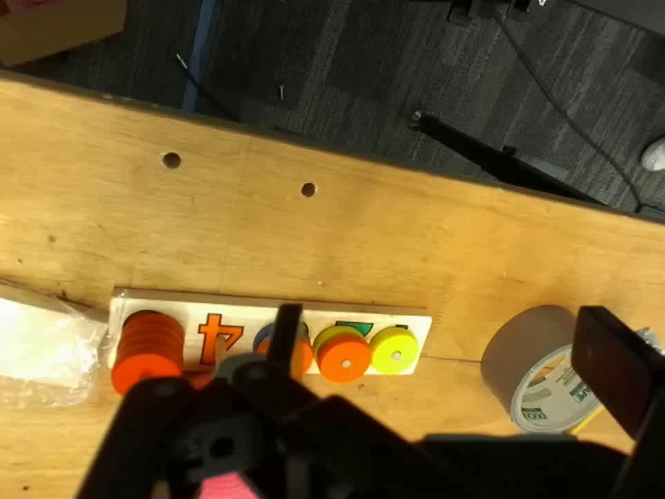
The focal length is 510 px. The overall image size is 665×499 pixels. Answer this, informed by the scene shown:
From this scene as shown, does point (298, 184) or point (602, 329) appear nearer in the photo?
point (602, 329)

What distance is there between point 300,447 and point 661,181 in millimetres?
1790

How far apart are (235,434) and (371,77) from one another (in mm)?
1170

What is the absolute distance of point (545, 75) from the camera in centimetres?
129.1

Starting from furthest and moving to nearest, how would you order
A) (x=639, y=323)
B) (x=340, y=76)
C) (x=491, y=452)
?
(x=340, y=76) > (x=639, y=323) > (x=491, y=452)

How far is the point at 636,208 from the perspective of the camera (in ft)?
5.13

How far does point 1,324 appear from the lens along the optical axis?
0.29 metres

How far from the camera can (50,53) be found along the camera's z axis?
0.84 metres

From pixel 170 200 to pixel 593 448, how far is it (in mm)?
258

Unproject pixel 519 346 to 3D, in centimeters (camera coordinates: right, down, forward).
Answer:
(14.3, 7.4, 38.5)

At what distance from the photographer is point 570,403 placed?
0.42m

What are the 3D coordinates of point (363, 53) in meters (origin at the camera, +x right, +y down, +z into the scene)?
(0.071, -0.448, 1.160)

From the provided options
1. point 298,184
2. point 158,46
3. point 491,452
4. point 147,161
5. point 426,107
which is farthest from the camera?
point 426,107

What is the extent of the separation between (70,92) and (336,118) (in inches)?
38.92

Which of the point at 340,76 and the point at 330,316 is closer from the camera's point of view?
the point at 330,316

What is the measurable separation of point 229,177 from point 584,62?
1.30m

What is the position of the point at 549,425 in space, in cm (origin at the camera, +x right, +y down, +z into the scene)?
(17.7, 14.4, 40.9)

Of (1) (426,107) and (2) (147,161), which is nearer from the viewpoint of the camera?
(2) (147,161)

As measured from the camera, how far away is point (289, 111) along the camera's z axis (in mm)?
1180

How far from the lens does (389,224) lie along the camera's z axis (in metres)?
0.34

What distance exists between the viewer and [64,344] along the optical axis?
0.996ft

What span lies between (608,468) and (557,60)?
140.5cm

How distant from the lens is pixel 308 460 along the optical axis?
3.59 inches
